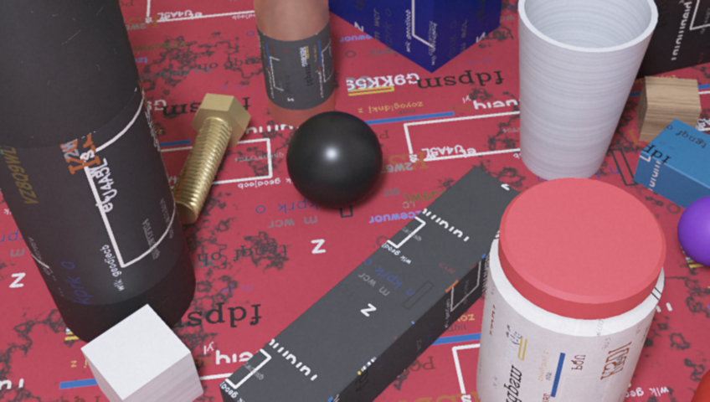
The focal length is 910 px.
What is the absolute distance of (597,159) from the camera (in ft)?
1.79

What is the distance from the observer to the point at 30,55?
1.138 ft

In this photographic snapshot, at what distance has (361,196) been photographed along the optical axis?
0.53m

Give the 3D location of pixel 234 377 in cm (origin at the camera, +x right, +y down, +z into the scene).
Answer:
(-5.7, 8.3, 43.0)

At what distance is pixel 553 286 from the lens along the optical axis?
351 mm

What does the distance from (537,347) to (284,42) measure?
259 mm

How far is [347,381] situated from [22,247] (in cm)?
22.9

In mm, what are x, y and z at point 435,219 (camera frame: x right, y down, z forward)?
(43, 10, 491)

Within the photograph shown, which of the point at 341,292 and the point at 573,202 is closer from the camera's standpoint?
the point at 573,202

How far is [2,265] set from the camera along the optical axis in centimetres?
52.9

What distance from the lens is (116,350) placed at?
1.448ft

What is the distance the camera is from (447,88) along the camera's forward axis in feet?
2.02

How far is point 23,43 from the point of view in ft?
1.13

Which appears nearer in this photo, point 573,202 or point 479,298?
point 573,202

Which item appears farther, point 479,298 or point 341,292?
point 479,298

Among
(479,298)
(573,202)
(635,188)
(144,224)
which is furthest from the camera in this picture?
(635,188)

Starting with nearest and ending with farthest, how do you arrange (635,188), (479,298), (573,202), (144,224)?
(573,202) → (144,224) → (479,298) → (635,188)

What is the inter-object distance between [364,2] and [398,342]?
11.20 inches

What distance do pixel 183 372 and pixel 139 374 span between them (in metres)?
0.02

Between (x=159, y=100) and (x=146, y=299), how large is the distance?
0.20 m

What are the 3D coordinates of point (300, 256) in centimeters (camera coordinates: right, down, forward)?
(-3.1, 3.2, 52.4)

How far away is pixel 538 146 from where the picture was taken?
0.54m

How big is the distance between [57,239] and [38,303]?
105 millimetres
